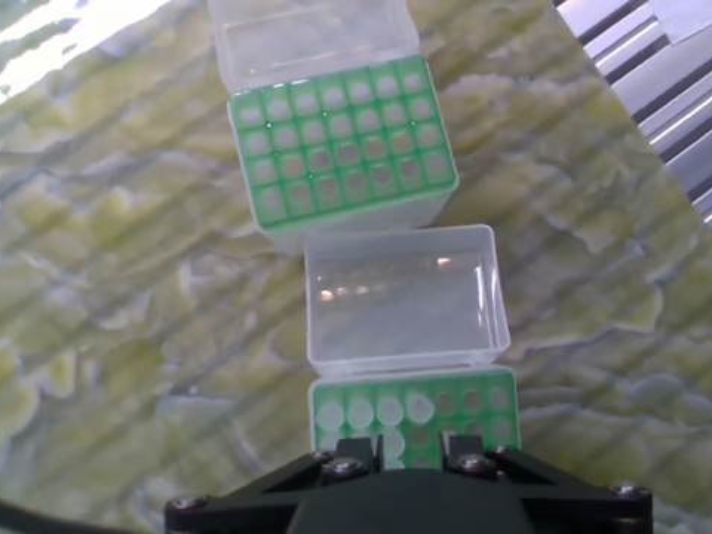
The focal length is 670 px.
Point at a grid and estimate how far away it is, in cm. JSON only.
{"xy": [338, 132], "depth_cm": 40.2}
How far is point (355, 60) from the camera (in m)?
0.538
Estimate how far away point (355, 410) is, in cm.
39.8
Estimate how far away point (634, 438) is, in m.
0.547
